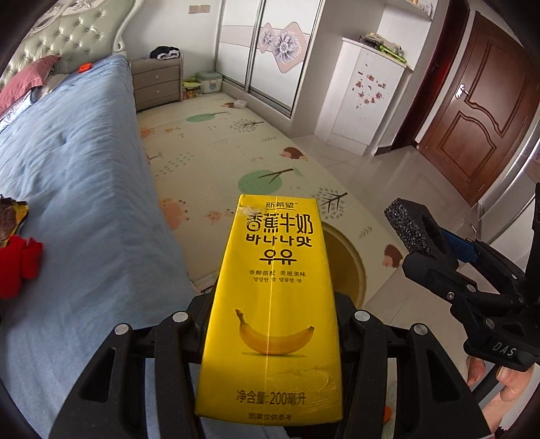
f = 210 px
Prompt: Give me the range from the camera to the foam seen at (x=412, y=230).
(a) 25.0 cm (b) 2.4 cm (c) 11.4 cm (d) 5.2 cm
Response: (c) 11.4 cm

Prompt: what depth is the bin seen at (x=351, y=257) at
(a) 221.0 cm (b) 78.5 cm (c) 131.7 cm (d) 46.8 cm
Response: (d) 46.8 cm

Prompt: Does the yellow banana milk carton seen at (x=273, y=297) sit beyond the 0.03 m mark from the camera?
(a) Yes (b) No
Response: (a) Yes

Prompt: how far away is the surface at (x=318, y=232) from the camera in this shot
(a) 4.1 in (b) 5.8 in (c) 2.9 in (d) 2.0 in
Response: (a) 4.1 in

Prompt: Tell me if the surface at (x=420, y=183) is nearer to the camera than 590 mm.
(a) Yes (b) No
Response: (b) No

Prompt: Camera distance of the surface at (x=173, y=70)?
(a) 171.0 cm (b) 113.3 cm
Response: (b) 113.3 cm

